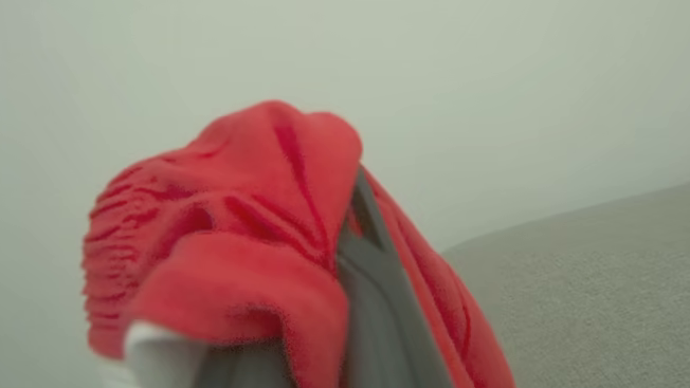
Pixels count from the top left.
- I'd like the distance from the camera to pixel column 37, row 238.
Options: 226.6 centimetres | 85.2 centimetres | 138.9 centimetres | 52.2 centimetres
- 85.2 centimetres
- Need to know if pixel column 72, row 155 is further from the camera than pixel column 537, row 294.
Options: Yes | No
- Yes
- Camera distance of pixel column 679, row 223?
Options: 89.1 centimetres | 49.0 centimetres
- 49.0 centimetres
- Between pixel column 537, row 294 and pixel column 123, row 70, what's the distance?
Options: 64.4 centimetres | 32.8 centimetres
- 64.4 centimetres
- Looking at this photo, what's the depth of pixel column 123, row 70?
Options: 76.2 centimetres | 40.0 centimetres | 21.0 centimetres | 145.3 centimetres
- 76.2 centimetres
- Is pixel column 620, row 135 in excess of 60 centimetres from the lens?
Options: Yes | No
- Yes
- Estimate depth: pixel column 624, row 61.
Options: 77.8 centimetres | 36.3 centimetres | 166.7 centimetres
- 77.8 centimetres
